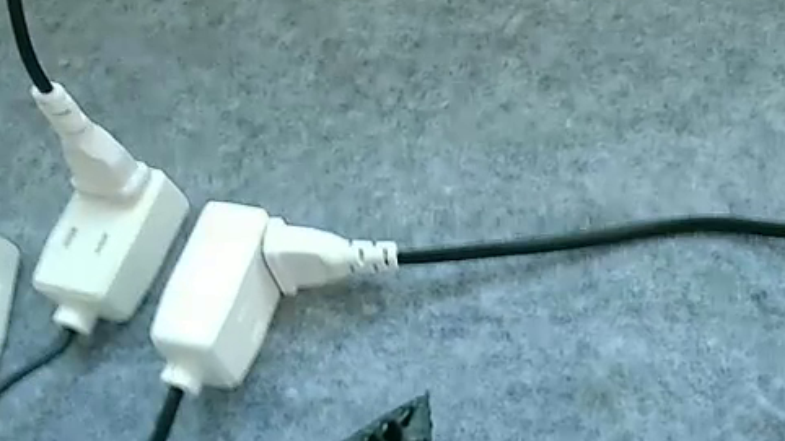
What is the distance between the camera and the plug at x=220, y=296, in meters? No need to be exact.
0.21 m
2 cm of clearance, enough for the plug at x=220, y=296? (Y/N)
N
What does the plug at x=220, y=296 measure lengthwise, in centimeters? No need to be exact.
6 cm
